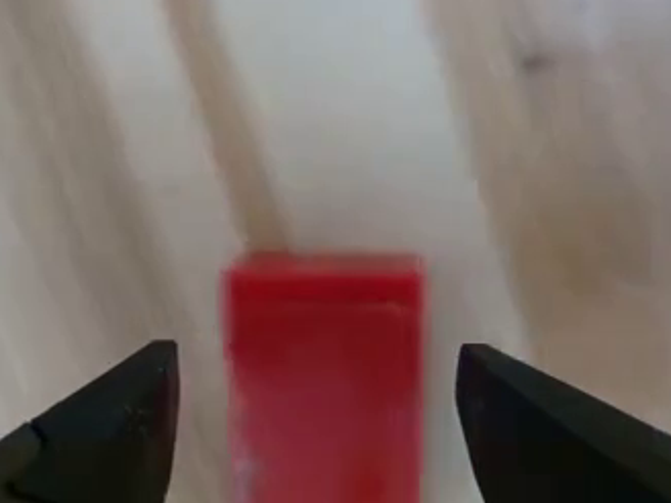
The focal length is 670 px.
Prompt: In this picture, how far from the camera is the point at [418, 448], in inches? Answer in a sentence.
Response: The point at [418, 448] lies at roughly 4.3 inches from the camera.

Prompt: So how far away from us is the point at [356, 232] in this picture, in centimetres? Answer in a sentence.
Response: Along the camera's viewing axis, the point at [356, 232] is 11.9 centimetres out.

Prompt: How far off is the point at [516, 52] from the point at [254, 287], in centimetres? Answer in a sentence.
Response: The straight-line distance between the point at [254, 287] and the point at [516, 52] is 5.7 centimetres.

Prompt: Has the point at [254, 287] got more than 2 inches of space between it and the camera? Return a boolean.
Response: true

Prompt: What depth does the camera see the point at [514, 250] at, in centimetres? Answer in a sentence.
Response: The estimated depth of the point at [514, 250] from the camera is 11.9 centimetres.

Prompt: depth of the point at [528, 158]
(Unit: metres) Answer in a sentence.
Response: In camera coordinates, the point at [528, 158] has a depth of 0.115 metres.

